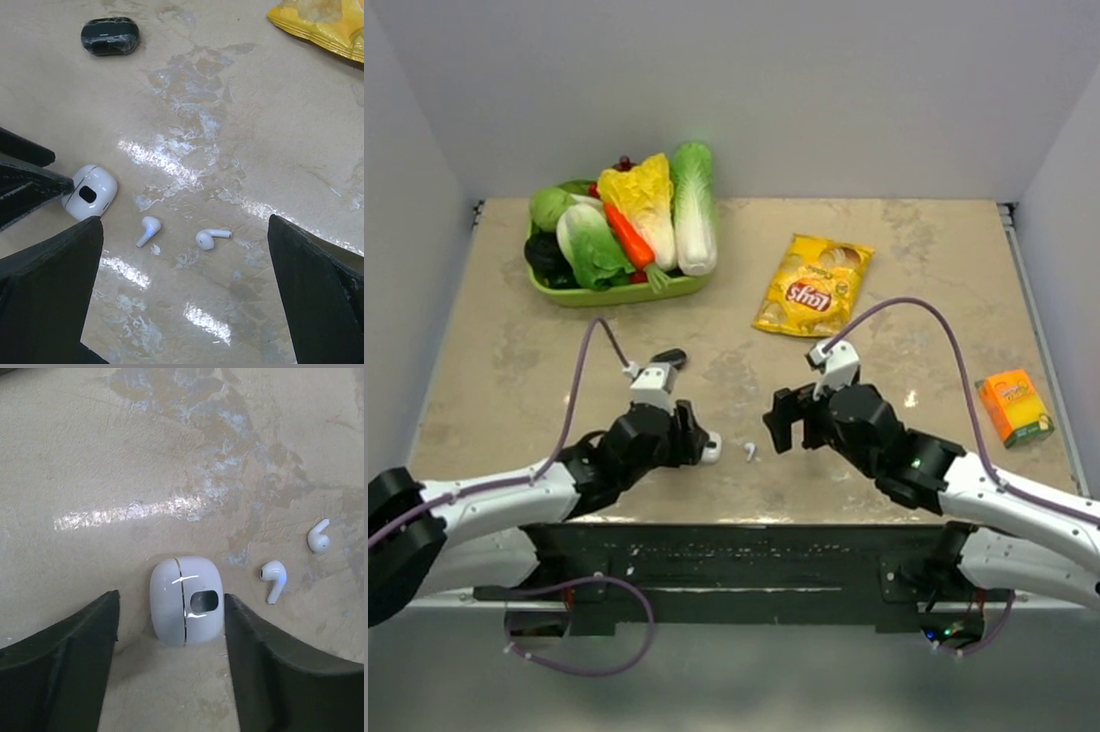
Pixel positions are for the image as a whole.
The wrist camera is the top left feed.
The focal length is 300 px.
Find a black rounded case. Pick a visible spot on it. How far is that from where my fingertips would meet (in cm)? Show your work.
Where the fingertips would meet: at (184, 222), depth ≈ 14.9 cm
Black rounded case: at (110, 35), depth ≈ 31.5 cm
Forward = object depth − fingertip depth = 31.5 − 14.9 = 16.6 cm
Right of the fingertips ≈ -8.0 cm
Down from the fingertips ≈ -17.8 cm
Total distance = √(forward² + right² + down²) = √(16.6² + (-8.0)² + (-17.8)²) = 25.6 cm
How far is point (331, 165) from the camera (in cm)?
26.4
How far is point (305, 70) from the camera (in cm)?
28.9
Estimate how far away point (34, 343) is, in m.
0.083
